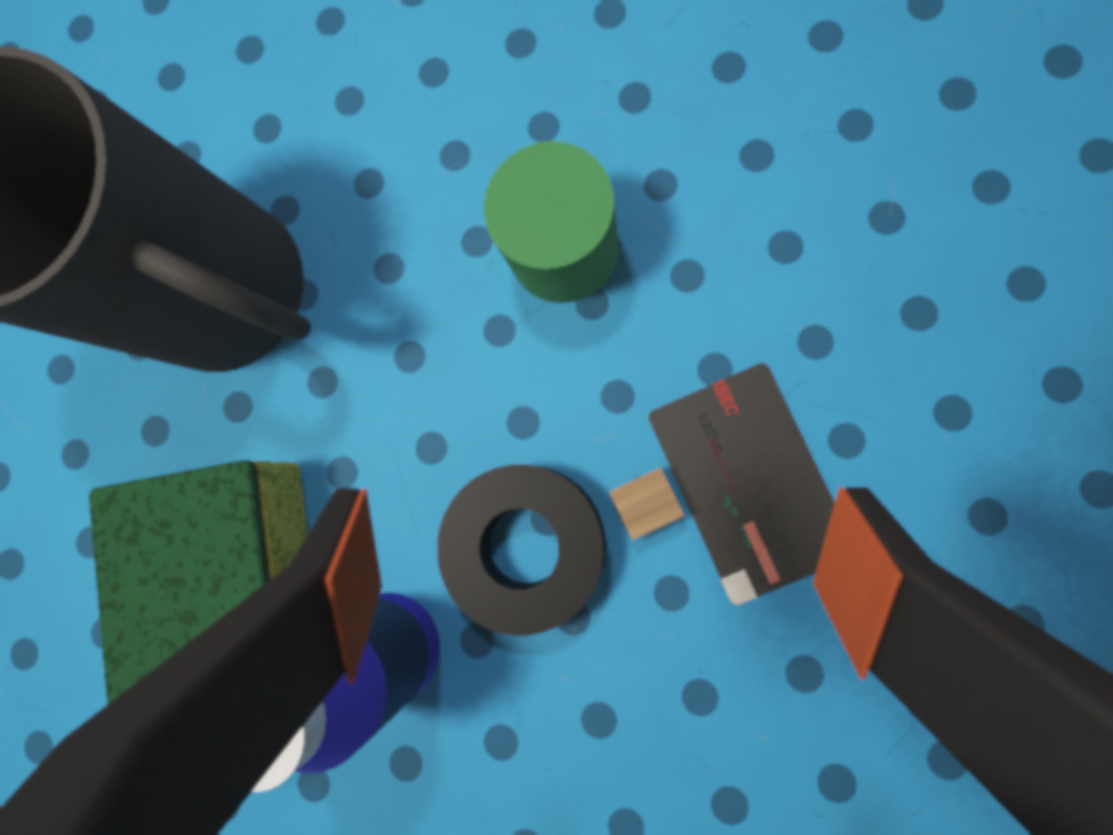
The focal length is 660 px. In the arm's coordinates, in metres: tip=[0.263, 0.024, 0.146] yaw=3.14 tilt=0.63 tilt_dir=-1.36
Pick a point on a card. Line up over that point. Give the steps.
Card: at (746, 480)
Going straight down, the gripper lands at: (624, 505)
Error right in the picture ~ 0.050 m
Error up in the picture ~ 0.009 m
Picture right, in the arm's axes = (cos(yaw), sin(yaw)) = (cos(3.14), sin(3.14)) = (-1.000, 0.002)
Picture up, in the arm's axes = (-sin(yaw), cos(yaw)) = (-0.002, -1.000)
Move = error right * picture right + error up * picture up = 0.050 * (-1.000, 0.002) + 0.009 * (-0.002, -1.000) = (-0.050, -0.009) m
Target = tip + move = (0.263, 0.024) + (-0.050, -0.009) = (0.213, 0.015) m
Length of the move = sqrt((-0.050)**2 + (-0.009)**2) = 0.051 m
Lined up before moving (within 0.02 m)? 0.051 >= 0.02, so no
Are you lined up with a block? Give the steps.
Block: at (646, 503)
Going straight down, the gripper lands at: (624, 505)
Error right in the picture ~ 0.008 m
Error up in the picture ~ 0.001 m
Picture right, in the arm's axes = (cos(yaw), sin(yaw)) = (cos(3.14), sin(3.14)) = (-1.000, 0.002)
Picture up, in the arm's axes = (-sin(yaw), cos(yaw)) = (-0.002, -1.000)
Move = error right * picture right + error up * picture up = 0.008 * (-1.000, 0.002) + 0.001 * (-0.002, -1.000) = (-0.008, -0.001) m
Target = tip + move = (0.263, 0.024) + (-0.008, -0.001) = (0.255, 0.023) m
Length of the move = sqrt((-0.008)**2 + (-0.001)**2) = 0.008 m
Lined up (within 0.02 m)? 0.008 < 0.02, so yes
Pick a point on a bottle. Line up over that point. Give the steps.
Bottle: at (374, 693)
Going straight down, the gripper lands at: (624, 505)
Error right in the picture ~ -0.080 m
Error up in the picture ~ -0.058 m
Picture right, in the arm's axes = (cos(yaw), sin(yaw)) = (cos(3.14), sin(3.14)) = (-1.000, 0.002)
Picture up, in the arm's axes = (-sin(yaw), cos(yaw)) = (-0.002, -1.000)
Move = error right * picture right + error up * picture up = -0.080 * (-1.000, 0.002) + (-0.058) * (-0.002, -1.000) = (0.080, 0.058) m
Target = tip + move = (0.263, 0.024) + (0.080, 0.058) = (0.343, 0.082) m
Length of the move = sqrt(0.080**2 + 0.058**2) = 0.099 m
Lined up before moving (within 0.02 m)? 0.099 >= 0.02, so no
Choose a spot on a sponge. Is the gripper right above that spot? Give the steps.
Sponge: at (186, 555)
Going straight down, the gripper lands at: (624, 505)
Error right in the picture ~ -0.169 m
Error up in the picture ~ -0.019 m
Picture right, in the arm's axes = (cos(yaw), sin(yaw)) = (cos(3.14), sin(3.14)) = (-1.000, 0.002)
Picture up, in the arm's axes = (-sin(yaw), cos(yaw)) = (-0.002, -1.000)
Move = error right * picture right + error up * picture up = -0.169 * (-1.000, 0.002) + (-0.019) * (-0.002, -1.000) = (0.169, 0.019) m
Target = tip + move = (0.263, 0.024) + (0.169, 0.019) = (0.432, 0.043) m
Length of the move = sqrt(0.169**2 + 0.019**2) = 0.170 m
Lined up (within 0.02 m)? 0.170 >= 0.02, so no
